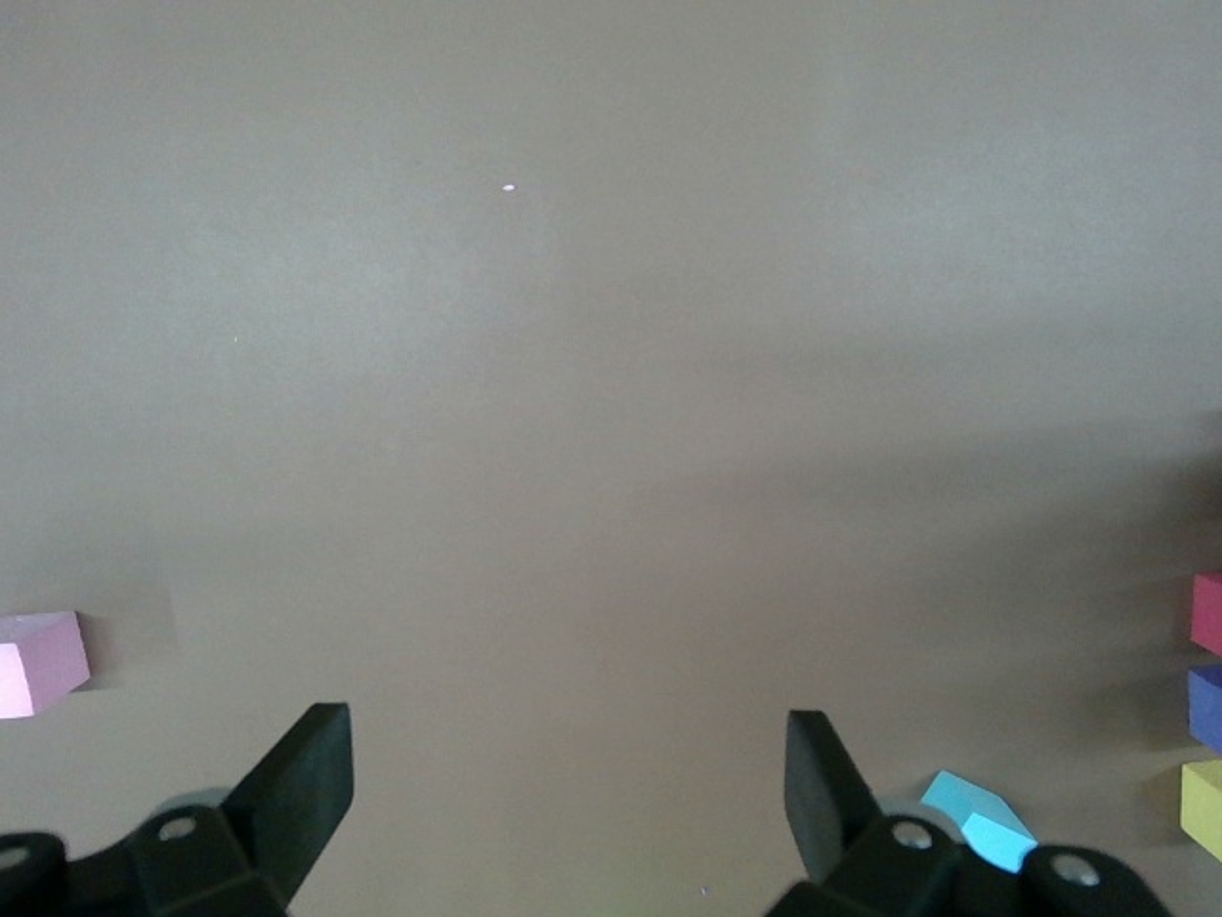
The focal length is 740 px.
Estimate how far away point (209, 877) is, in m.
0.097
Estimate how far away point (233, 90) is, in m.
0.520
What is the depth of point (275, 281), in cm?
54.7
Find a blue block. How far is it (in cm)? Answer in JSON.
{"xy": [990, 826], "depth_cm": 58.1}
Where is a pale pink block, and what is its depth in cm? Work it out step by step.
Pixel: (44, 663)
Endpoints: (44, 614), (44, 707)
Apparent size = 707 - 614 = 93 px
Physical size ≈ 7.2 cm
Distance = focal length × physical size / apparent size = 740 × 7.2 / 93 = 57.3 cm
